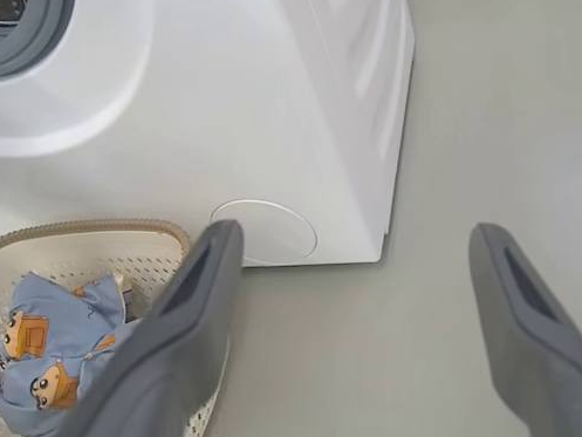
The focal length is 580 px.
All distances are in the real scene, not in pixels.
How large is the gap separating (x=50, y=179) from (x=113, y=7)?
0.729 ft

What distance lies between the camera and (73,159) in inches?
21.44

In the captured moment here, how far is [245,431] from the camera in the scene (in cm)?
53.1

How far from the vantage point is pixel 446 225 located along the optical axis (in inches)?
23.33

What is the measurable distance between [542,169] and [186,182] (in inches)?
14.45

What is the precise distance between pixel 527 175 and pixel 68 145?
455 millimetres

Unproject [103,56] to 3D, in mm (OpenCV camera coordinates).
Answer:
(-149, -129, 457)

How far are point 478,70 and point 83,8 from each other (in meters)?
0.510

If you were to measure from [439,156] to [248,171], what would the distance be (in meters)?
0.264

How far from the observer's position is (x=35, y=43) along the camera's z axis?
46.1 centimetres

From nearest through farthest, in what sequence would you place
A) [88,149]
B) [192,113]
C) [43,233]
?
1. [192,113]
2. [88,149]
3. [43,233]

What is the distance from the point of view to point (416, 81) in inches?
29.90

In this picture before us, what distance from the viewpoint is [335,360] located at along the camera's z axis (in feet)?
1.780

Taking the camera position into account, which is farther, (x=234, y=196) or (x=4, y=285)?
(x=4, y=285)

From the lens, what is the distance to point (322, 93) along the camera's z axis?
0.431m

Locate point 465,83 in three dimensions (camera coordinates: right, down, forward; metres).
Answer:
(0.227, -0.175, 0.723)

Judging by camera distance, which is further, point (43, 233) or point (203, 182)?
point (43, 233)

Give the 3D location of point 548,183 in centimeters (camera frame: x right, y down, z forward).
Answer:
(26.6, -3.6, 57.9)

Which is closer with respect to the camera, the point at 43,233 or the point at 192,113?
the point at 192,113

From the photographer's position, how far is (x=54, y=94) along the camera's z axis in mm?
505

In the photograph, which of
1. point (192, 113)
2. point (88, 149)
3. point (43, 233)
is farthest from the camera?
point (43, 233)

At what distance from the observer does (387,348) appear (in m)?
0.529

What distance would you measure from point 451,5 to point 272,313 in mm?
565
